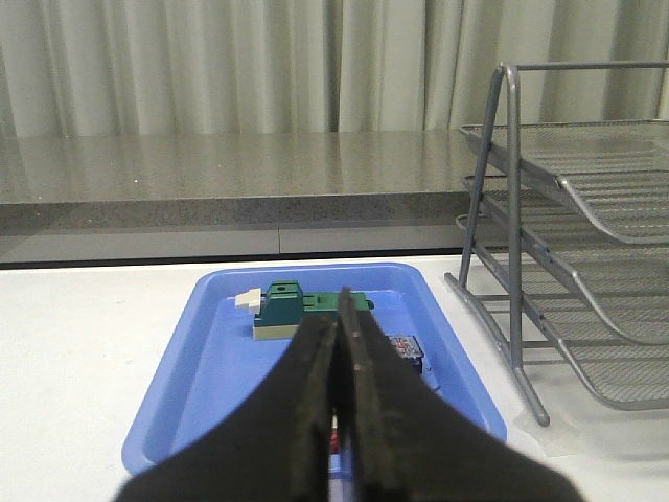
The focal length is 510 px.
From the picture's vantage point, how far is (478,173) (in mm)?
526

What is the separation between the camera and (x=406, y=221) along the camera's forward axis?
0.724 m

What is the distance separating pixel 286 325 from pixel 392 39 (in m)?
0.823

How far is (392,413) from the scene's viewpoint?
72mm

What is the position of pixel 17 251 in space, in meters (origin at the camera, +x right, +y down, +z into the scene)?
(-0.440, 0.033, 0.715)

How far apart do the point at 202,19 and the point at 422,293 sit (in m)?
0.854

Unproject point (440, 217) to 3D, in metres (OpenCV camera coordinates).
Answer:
(0.148, -0.015, 0.722)

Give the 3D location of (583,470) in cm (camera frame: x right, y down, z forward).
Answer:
(17.4, 17.0, 36.3)

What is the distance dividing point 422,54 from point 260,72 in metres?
0.368

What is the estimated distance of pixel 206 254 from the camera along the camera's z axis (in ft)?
2.404

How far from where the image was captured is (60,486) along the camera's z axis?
0.356 metres

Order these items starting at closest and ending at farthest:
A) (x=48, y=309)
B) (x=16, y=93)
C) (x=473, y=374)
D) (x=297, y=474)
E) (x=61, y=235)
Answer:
(x=297, y=474) < (x=473, y=374) < (x=48, y=309) < (x=61, y=235) < (x=16, y=93)

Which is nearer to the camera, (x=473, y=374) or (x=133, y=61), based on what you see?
(x=473, y=374)

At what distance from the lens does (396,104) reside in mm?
1191

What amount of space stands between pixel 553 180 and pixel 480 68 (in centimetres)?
90.8

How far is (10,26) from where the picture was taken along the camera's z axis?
3.666 ft

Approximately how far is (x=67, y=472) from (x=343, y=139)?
0.870m

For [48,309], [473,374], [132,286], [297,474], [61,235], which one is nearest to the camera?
[297,474]

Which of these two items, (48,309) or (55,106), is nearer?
(48,309)

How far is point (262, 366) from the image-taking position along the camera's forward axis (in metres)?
0.481

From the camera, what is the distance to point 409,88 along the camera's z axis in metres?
1.180

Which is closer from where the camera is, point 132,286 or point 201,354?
point 201,354

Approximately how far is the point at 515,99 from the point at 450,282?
0.274 m
